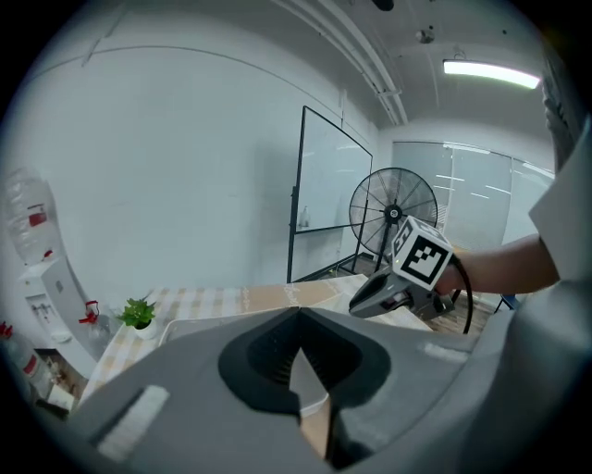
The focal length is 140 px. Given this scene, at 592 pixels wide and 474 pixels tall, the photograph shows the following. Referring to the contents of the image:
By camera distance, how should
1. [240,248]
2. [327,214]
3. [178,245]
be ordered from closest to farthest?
1. [178,245]
2. [240,248]
3. [327,214]

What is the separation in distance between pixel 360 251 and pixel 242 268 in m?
2.280

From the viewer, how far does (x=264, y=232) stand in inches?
44.68

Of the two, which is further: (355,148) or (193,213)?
(355,148)

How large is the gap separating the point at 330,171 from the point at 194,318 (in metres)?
1.197

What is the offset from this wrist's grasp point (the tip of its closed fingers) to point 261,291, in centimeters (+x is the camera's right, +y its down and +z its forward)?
(-13.2, 13.2, 35.6)

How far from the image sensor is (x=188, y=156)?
2.112ft

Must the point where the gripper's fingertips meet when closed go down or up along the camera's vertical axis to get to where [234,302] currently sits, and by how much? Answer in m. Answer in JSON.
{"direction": "down", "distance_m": 0.148}

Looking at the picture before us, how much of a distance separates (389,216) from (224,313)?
1.324 m

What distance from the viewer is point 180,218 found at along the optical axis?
71.2 centimetres

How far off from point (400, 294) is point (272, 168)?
112.3cm

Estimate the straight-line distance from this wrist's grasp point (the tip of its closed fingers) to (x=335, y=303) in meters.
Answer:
0.335

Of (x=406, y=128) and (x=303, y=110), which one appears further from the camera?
(x=406, y=128)

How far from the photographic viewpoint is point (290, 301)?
0.433m

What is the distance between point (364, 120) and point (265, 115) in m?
1.830

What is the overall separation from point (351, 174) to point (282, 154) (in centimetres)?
69.7

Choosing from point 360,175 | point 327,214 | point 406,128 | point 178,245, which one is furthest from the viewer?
point 406,128

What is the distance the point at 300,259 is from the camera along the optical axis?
1.498 m

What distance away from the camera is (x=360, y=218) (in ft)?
3.993

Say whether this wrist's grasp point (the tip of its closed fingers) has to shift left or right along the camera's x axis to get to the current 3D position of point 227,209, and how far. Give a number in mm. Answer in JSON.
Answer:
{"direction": "left", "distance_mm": 487}

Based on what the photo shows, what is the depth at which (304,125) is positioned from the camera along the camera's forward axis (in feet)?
2.533

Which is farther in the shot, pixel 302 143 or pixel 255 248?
pixel 255 248

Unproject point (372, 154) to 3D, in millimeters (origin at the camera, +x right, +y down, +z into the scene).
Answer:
(1295, -1445, 2016)

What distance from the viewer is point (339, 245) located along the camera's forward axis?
1.983 m

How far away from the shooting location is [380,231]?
1178mm

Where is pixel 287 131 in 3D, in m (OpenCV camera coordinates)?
(-0.079, -0.898, 1.012)

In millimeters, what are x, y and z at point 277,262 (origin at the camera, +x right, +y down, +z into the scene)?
(-185, 228, 1302)
